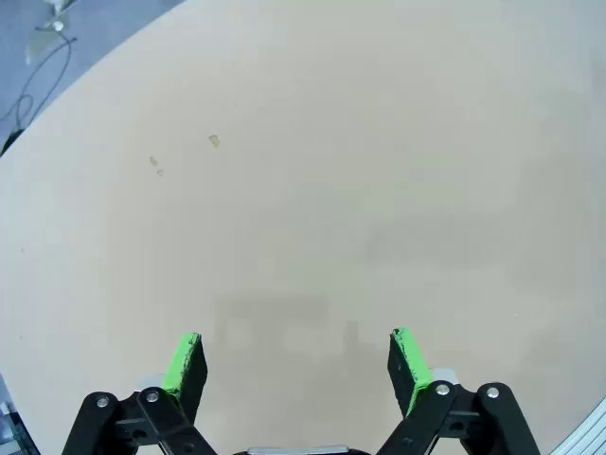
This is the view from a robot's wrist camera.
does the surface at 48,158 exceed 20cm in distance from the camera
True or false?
true

